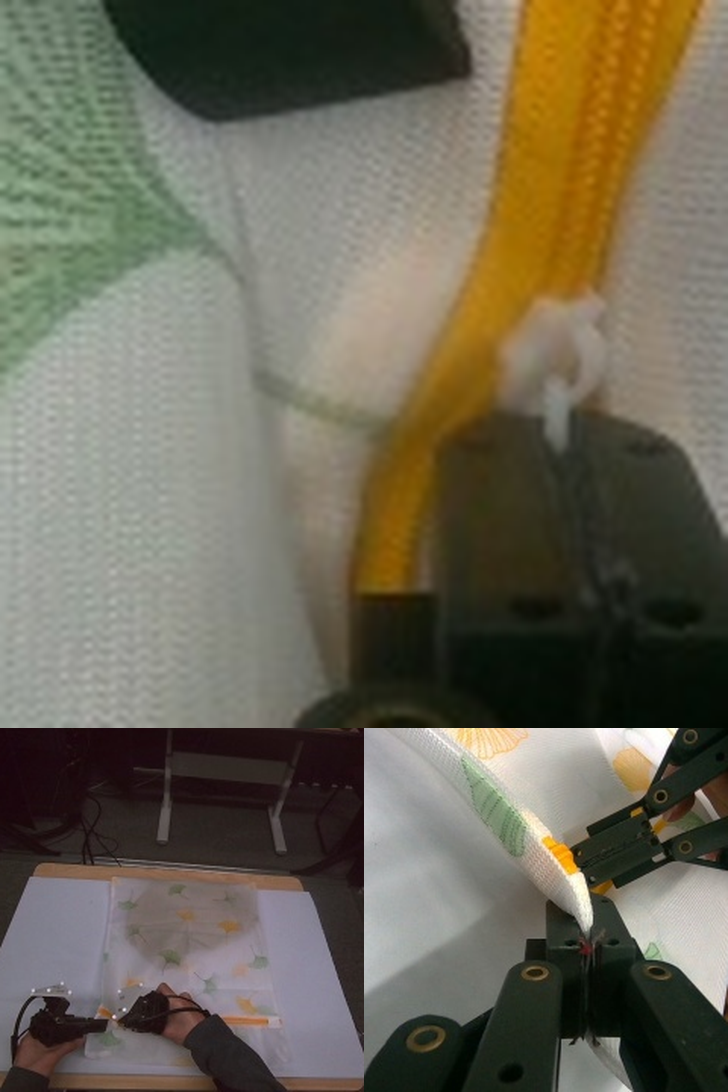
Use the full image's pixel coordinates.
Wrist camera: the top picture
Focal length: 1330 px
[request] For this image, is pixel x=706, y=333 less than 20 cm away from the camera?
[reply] yep
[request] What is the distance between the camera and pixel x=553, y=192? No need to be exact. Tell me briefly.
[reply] That's 10 cm.
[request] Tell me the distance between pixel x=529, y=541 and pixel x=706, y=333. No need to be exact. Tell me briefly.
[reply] About 4 cm.
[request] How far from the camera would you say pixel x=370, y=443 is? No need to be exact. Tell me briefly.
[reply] About 11 cm from the camera.
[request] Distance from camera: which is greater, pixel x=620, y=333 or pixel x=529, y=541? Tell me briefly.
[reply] It's pixel x=620, y=333.
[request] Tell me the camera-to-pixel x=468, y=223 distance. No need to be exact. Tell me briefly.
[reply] It's roughly 10 cm from the lens.
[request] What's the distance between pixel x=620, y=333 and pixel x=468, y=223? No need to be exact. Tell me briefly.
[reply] Around 2 cm.
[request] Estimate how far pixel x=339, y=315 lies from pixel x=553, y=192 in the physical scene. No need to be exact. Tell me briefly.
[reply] ~2 cm
